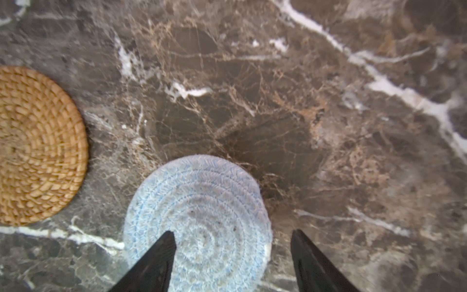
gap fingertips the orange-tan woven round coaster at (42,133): 15cm
